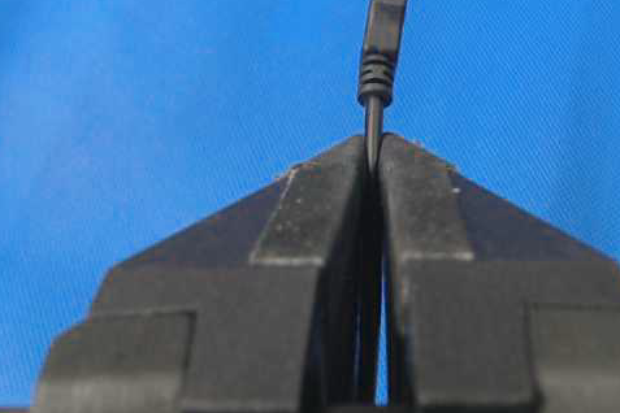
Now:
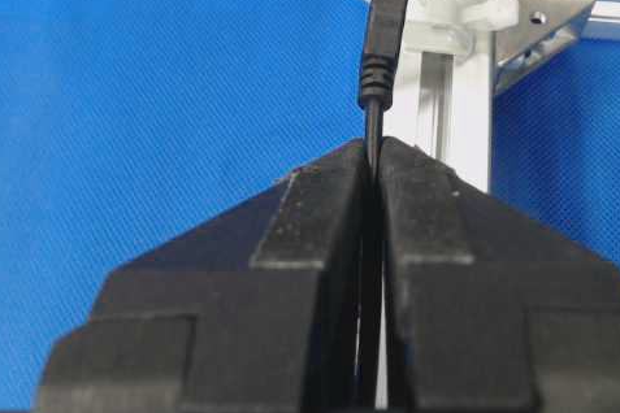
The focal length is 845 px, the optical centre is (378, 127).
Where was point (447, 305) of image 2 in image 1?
on the gripper
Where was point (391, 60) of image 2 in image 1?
moved
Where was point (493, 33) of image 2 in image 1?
out of view
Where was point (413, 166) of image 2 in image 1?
on the gripper
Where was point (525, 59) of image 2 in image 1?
out of view
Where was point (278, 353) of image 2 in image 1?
on the gripper
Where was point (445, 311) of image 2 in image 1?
on the gripper
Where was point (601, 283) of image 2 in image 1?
on the gripper
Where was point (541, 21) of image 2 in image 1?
out of view
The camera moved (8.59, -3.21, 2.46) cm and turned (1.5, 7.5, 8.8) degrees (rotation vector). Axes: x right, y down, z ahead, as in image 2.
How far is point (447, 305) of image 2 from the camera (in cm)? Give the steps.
Match in image 1: it moves with the camera, so can't triangulate
Depth ≈ 7.8 cm
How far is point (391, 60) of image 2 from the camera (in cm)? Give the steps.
Match in image 1: it moved, so can't triangulate
Depth ≈ 16.2 cm
